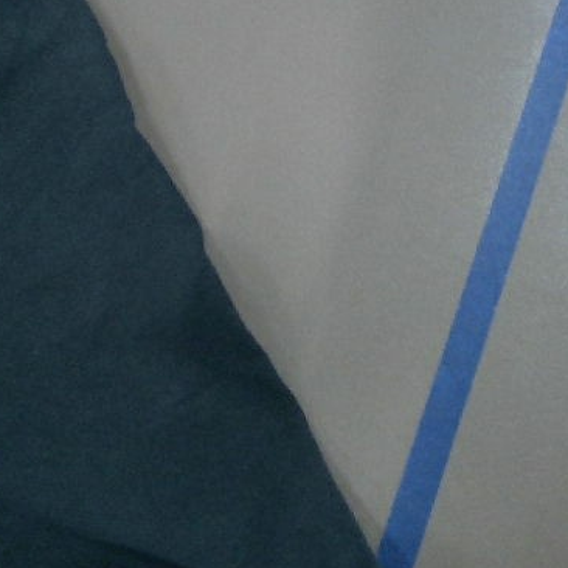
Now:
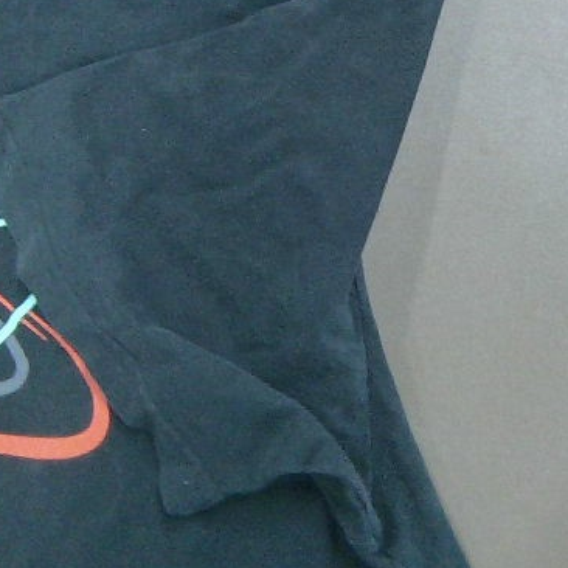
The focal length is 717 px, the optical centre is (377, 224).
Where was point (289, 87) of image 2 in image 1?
out of view
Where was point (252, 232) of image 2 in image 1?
out of view
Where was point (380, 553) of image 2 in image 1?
out of view
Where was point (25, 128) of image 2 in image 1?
out of view
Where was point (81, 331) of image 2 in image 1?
out of view
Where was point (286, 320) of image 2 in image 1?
out of view
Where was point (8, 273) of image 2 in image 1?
out of view
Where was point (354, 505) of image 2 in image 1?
out of view
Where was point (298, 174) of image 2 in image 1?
out of view
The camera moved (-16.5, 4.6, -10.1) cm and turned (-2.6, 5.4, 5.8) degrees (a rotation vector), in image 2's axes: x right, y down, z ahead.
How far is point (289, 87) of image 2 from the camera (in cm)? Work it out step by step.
Same point in image 1: out of view, so can't triangulate
Depth ≈ 30.8 cm
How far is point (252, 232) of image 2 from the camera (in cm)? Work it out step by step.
Same point in image 1: out of view, so can't triangulate
Depth ≈ 29.8 cm
